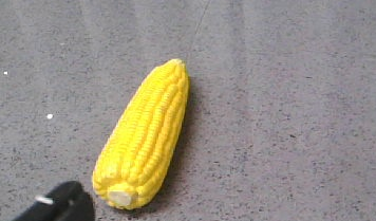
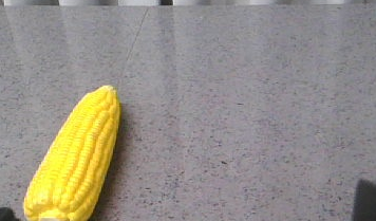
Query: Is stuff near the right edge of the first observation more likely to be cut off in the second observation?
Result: No.
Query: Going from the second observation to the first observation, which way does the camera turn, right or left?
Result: Left.
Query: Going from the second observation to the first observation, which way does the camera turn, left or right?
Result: Left.
